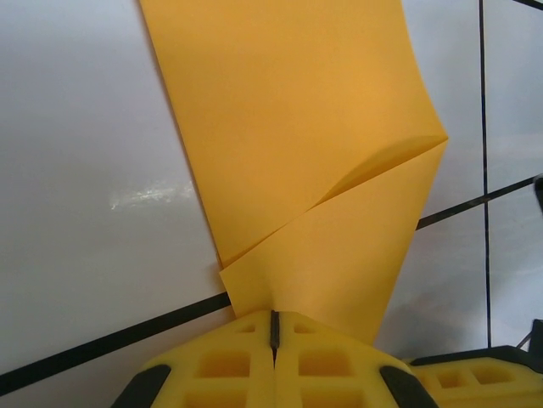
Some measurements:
please estimate depth for the spot at pixel (139, 22)
I need it in m. A rough figure will do.

0.07 m

Taking depth into account, what's the distance between the spot at pixel (373, 90) and the spot at pixel (484, 70) in m? A rough figure will do.

0.09 m

whats closer to the camera the spot at pixel (373, 90) or the spot at pixel (484, 70)

The spot at pixel (373, 90)

How much distance separates the camera from the spot at pixel (541, 193) in m? A rough figure will do.

0.22 m

